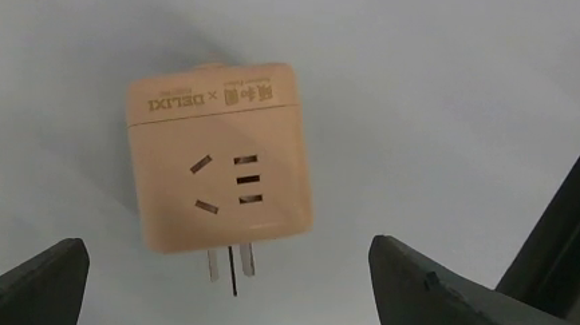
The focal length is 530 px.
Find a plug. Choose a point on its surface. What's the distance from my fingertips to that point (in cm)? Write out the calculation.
Where the fingertips would meet: at (225, 252), depth ≈ 14.9 cm
Plug: at (217, 142), depth ≈ 16.0 cm
Ahead = object depth - fingertip depth = 16.0 - 14.9 = 1.1 cm
Right of the fingertips ≈ -0.3 cm
Down from the fingertips ≈ -3.2 cm
Distance = √(ahead² + right² + down²) = √(1.1² + (-0.3)² + (-3.2)²) = 3.4 cm
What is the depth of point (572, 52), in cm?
23.5
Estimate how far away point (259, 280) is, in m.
0.225
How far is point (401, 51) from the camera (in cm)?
22.7
